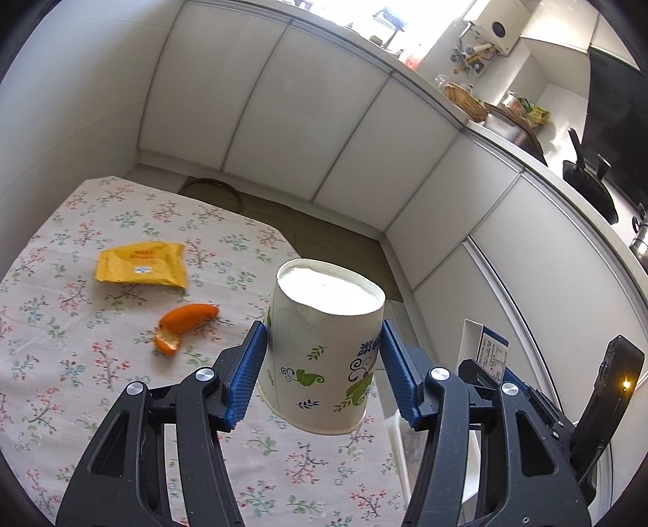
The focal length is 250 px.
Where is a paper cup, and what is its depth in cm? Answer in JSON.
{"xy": [316, 374], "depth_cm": 9.7}
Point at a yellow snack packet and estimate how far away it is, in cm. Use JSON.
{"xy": [149, 262], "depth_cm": 27.6}
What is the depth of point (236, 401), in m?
0.068
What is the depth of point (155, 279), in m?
0.265
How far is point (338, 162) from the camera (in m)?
0.920
